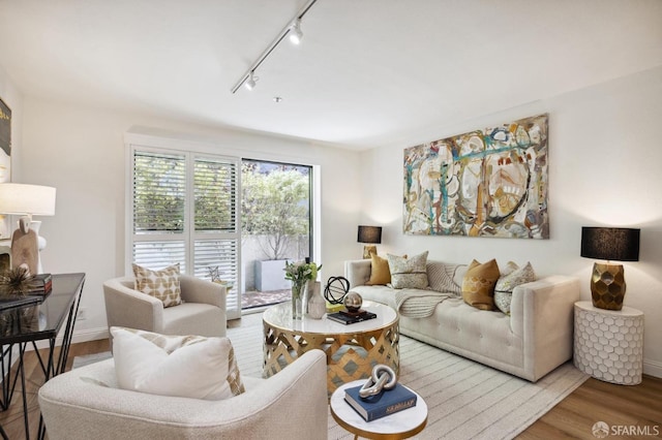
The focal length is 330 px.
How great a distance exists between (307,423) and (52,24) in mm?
2680

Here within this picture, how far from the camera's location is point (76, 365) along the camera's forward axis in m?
2.88

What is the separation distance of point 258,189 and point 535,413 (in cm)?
405

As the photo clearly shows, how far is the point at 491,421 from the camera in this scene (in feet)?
6.75

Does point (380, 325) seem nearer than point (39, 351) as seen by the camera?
Yes

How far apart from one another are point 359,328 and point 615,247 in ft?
6.82

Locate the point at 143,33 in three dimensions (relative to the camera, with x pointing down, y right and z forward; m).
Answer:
(-1.20, -1.21, 2.13)

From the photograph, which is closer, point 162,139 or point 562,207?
point 562,207

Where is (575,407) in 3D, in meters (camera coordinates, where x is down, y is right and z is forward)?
(1.25, 1.63, 2.21)

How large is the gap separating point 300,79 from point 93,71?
65.4 inches

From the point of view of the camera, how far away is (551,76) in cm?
280

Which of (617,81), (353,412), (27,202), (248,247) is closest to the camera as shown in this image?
(353,412)

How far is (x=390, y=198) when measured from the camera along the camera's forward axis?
503 cm

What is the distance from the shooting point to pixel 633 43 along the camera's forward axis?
90.8 inches

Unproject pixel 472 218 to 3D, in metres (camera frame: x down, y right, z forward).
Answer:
(-0.02, 1.65, 3.87)

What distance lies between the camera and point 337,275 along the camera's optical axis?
17.3 feet

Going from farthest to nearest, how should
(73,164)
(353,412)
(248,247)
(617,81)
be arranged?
(248,247)
(73,164)
(617,81)
(353,412)

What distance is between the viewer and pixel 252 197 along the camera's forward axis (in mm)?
4875

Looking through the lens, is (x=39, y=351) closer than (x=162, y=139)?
Yes

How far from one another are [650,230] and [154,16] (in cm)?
391

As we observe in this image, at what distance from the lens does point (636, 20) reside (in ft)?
6.66

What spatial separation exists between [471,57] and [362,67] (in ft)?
2.65

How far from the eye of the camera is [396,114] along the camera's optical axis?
373 centimetres
